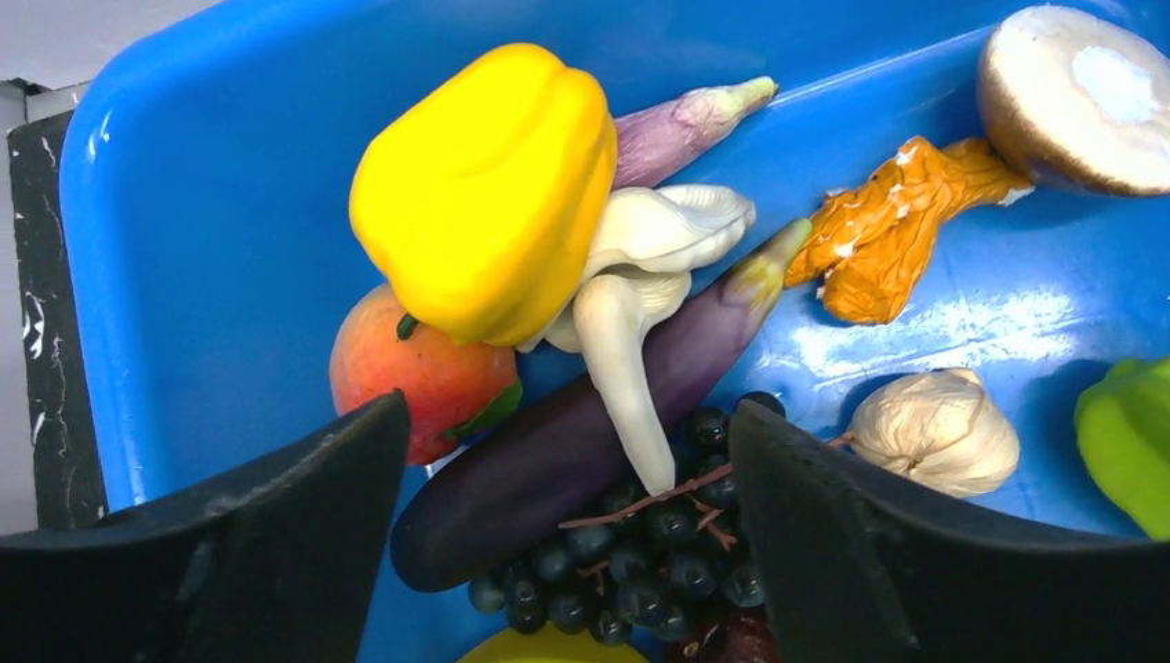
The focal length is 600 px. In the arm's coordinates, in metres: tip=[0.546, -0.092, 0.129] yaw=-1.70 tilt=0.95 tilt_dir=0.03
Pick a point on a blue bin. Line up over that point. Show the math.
Blue bin: pixel (229, 118)
Where the gripper would land: (607, 400)
Error right in the picture: about -0.118 m
Error up in the picture: about 0.093 m
Picture right, in the arm's axes = (cos(yaw), sin(yaw)) = (cos(-1.70), sin(-1.70)) = (-0.129, -0.992)
Picture up, in the arm's axes = (-sin(yaw), cos(yaw)) = (0.992, -0.129)
Move = error right * picture right + error up * picture up = -0.118 * (-0.129, -0.992) + 0.093 * (0.992, -0.129) = (0.107, 0.105) m
Goal = tip + move = (0.546, -0.092) + (0.107, 0.105) = (0.653, 0.013) m
Length of the move = sqrt(0.107^2 + 0.105^2) = 0.150 m
Lined up before moving (within 0.02 m)? 0.150 >= 0.02, so no
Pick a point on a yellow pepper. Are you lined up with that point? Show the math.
Yellow pepper: pixel (484, 171)
Where the gripper would land: (607, 400)
Error right in the picture: about -0.028 m
Error up in the picture: about 0.067 m
Picture right, in the arm's axes = (cos(yaw), sin(yaw)) = (cos(-1.70), sin(-1.70)) = (-0.129, -0.992)
Picture up, in the arm's axes = (-sin(yaw), cos(yaw)) = (0.992, -0.129)
Move = error right * picture right + error up * picture up = -0.028 * (-0.129, -0.992) + 0.067 * (0.992, -0.129) = (0.070, 0.019) m
Goal = tip + move = (0.546, -0.092) + (0.070, 0.019) = (0.616, -0.073) m
Length of the move = sqrt(0.070^2 + 0.019^2) = 0.073 m
Lined up (within 0.02 m)? 0.073 >= 0.02, so no
